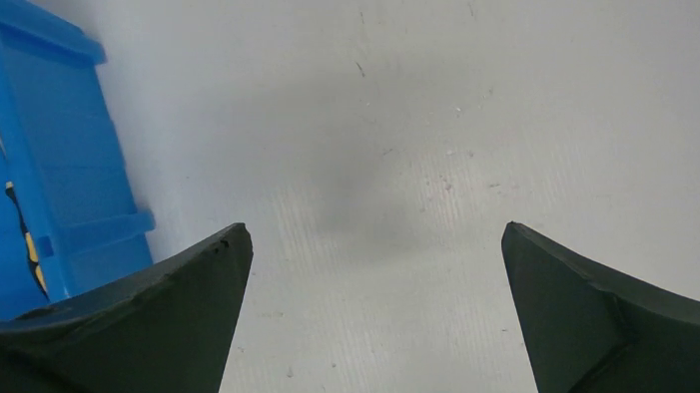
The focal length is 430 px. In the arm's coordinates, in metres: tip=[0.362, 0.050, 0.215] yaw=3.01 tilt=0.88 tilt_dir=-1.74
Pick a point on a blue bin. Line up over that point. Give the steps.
Blue bin: pixel (33, 56)
Where the gripper would land: (373, 201)
Offset right in the image: about -0.207 m
Offset up in the image: about 0.094 m
Image right, in the arm's axes = (cos(yaw), sin(yaw)) = (cos(3.01), sin(3.01)) = (-0.991, 0.131)
Image up, in the arm's axes = (-sin(yaw), cos(yaw)) = (-0.131, -0.991)
Move = offset right * image right + offset up * image up = -0.207 * (-0.991, 0.131) + 0.094 * (-0.131, -0.991) = (0.193, -0.120) m
Target = tip + move = (0.362, 0.050) + (0.193, -0.120) = (0.555, -0.070) m
Distance to move = sqrt(0.193^2 + (-0.120)^2) = 0.227 m
Lined up before the move (within 0.02 m)? 0.227 >= 0.02, so no
